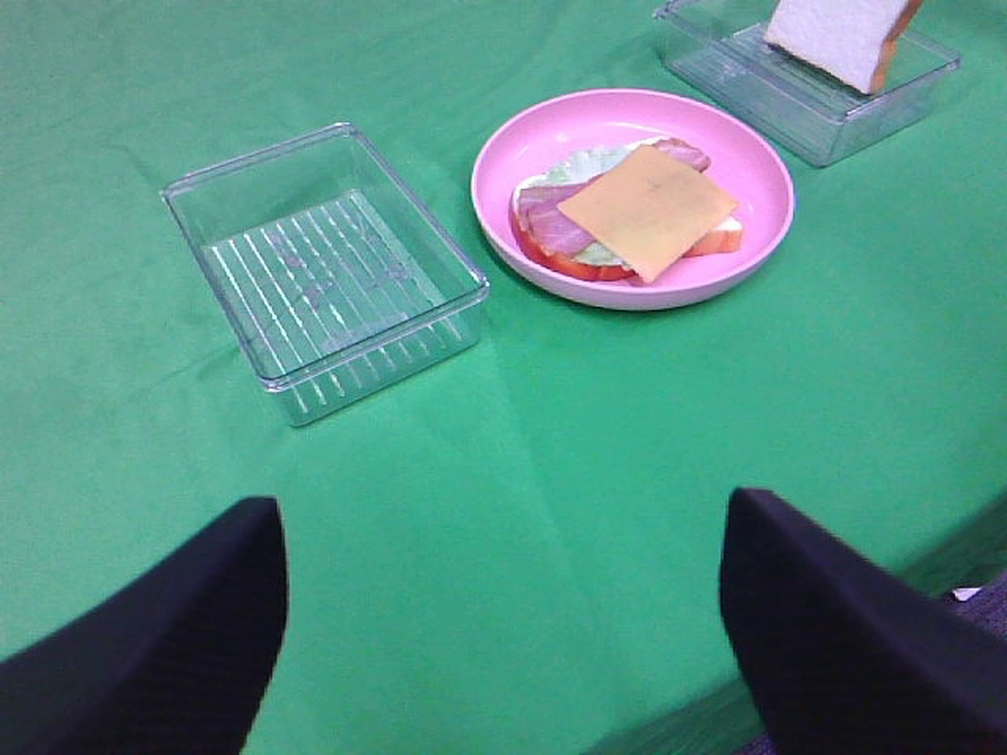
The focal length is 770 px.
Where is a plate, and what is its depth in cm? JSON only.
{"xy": [586, 118], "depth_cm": 58.3}
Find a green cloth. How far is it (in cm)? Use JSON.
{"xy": [505, 519], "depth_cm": 39.3}
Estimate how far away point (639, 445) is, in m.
0.420
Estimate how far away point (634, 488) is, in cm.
40.4
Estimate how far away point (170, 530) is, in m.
0.392
